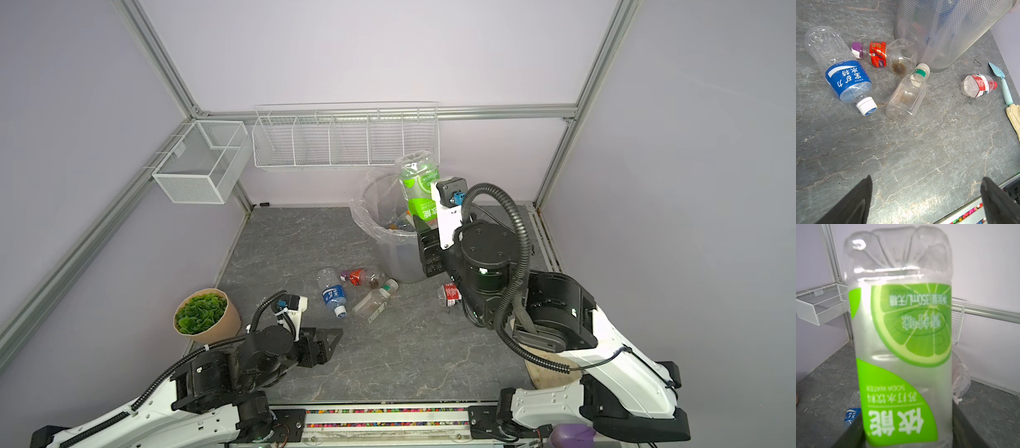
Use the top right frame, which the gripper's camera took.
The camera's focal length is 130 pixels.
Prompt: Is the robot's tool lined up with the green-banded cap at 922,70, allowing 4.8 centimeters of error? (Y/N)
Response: Y

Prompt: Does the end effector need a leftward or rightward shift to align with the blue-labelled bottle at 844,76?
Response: Left

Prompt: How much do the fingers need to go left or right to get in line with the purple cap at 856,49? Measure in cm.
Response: Left by 14.1 centimeters

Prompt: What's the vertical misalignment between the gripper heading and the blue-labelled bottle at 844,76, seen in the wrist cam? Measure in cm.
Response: Up by 4.1 centimeters

